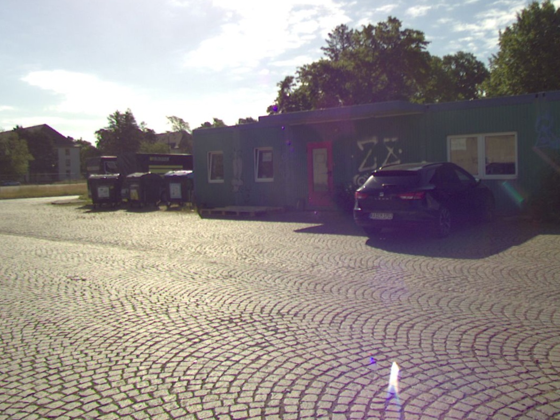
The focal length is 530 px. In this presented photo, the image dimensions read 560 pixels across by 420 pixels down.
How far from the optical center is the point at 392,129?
15162 mm

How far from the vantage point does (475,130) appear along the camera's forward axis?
44.7 ft

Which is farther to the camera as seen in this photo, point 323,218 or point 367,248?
point 323,218

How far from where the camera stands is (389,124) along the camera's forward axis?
15199mm

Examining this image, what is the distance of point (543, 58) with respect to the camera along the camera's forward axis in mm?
38327

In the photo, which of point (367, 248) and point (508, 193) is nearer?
point (367, 248)

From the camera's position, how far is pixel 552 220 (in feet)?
38.2

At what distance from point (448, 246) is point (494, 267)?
6.24 ft

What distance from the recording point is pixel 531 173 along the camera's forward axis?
12.8 metres

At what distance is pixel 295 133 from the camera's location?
1743 cm

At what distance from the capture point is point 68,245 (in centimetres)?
1254

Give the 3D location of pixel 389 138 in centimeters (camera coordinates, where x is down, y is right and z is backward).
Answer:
(-202, 316, -1520)

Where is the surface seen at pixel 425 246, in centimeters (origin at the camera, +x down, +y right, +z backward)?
(63, 261, -957)

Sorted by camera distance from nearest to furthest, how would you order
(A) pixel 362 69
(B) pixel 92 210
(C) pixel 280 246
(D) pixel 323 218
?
(C) pixel 280 246 < (D) pixel 323 218 < (B) pixel 92 210 < (A) pixel 362 69

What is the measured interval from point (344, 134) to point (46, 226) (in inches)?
390

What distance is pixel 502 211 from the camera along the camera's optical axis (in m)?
13.4

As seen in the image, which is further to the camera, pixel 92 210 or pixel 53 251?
pixel 92 210

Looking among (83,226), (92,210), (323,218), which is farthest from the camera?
(92,210)

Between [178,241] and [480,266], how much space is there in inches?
264

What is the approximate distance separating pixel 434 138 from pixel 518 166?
2822mm

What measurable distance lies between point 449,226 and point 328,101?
3040 cm

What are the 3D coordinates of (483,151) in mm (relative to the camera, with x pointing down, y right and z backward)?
(-1479, 5287, -13613)

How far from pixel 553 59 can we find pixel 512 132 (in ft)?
84.2
